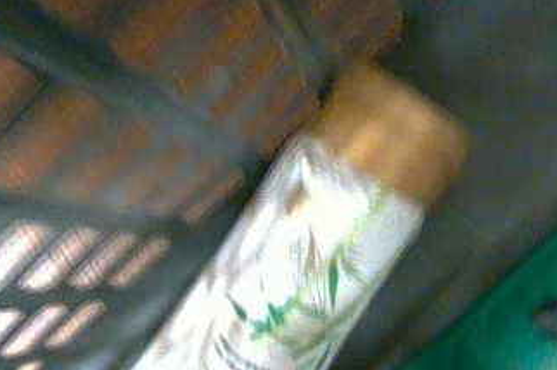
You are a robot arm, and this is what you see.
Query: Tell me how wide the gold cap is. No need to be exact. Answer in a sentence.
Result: My estimate is 1 in.
